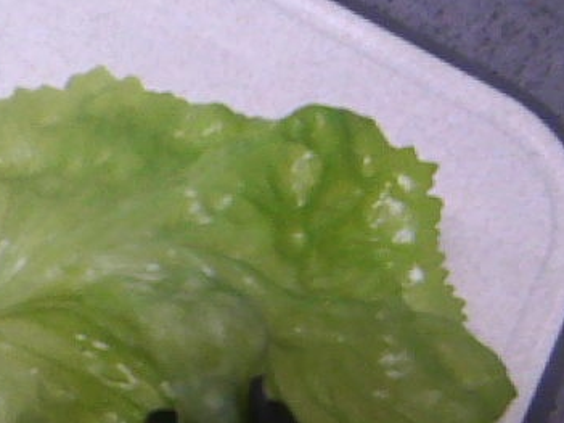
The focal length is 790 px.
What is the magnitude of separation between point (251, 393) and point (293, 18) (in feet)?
0.461

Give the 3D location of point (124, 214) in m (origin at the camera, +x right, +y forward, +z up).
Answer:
(-0.027, 0.135, -0.001)

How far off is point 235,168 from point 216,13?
96mm

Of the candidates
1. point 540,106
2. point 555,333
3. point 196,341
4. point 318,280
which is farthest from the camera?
point 540,106

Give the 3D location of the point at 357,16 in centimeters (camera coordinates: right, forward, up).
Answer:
(2.1, 23.6, 5.6)

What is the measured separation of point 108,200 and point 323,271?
4.0cm

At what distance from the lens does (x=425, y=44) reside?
0.781ft

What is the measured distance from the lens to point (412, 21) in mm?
247

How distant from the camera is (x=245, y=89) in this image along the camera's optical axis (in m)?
0.219

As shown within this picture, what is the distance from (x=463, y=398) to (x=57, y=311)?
69 mm

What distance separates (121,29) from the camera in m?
0.217

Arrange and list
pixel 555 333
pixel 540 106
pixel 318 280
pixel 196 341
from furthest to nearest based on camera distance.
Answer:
pixel 540 106
pixel 555 333
pixel 318 280
pixel 196 341

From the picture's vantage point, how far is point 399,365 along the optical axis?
0.133 m

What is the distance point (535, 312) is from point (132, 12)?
134 mm

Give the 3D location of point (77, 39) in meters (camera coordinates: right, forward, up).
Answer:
(-0.055, 0.213, 0.047)

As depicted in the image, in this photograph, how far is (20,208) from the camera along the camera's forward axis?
13.3 cm

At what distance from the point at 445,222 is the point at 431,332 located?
8.1 centimetres

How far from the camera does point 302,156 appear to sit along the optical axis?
150mm

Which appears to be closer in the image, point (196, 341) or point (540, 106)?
point (196, 341)

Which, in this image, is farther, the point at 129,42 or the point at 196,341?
the point at 129,42

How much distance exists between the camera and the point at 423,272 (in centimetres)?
14.7

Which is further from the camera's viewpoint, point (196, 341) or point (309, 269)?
point (309, 269)

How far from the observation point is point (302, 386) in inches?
5.01
